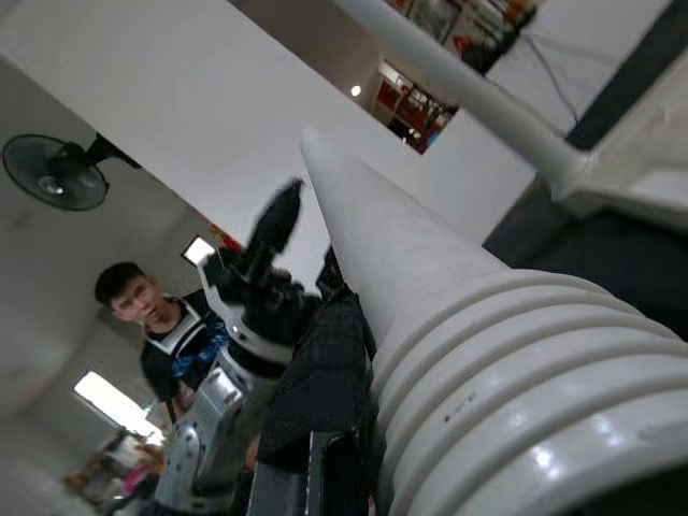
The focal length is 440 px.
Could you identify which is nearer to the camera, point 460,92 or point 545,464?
point 545,464

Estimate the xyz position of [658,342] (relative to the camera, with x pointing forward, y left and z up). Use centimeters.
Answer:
(6.5, -4.7, -1.3)

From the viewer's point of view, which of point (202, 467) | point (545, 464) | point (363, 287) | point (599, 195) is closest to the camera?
point (545, 464)

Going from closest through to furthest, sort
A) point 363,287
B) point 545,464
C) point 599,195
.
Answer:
point 545,464 → point 363,287 → point 599,195

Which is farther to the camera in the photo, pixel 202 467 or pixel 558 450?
pixel 202 467

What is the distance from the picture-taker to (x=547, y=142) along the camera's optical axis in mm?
478

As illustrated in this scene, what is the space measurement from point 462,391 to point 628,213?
16.41 inches

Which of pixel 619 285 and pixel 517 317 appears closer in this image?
pixel 517 317

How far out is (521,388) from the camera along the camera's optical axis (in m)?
0.063

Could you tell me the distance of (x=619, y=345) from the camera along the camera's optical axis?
65mm

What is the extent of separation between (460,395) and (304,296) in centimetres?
24.5

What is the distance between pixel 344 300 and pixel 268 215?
18.7 centimetres

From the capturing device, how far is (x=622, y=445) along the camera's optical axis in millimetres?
53

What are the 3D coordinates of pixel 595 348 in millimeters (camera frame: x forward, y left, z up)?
(65, -37, -13)

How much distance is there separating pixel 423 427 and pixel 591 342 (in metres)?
0.028

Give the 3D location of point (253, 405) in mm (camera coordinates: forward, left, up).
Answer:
(303, 62, -102)

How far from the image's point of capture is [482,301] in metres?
0.067

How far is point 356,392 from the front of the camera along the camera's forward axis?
0.220 ft

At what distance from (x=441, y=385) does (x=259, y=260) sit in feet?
0.707

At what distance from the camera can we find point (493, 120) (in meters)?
0.481

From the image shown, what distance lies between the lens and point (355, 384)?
2.67 inches

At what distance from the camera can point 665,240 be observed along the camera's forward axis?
1.102 ft
